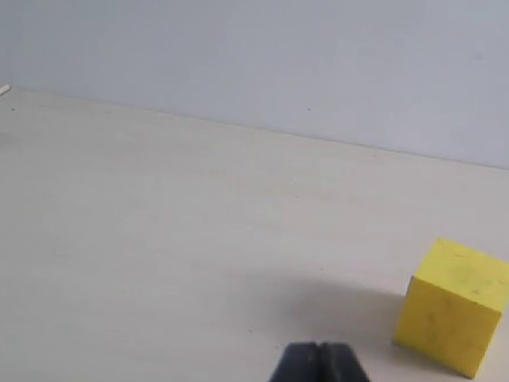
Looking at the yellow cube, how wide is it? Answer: Probably around 5.9cm.
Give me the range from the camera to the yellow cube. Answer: About 36.1cm from the camera.
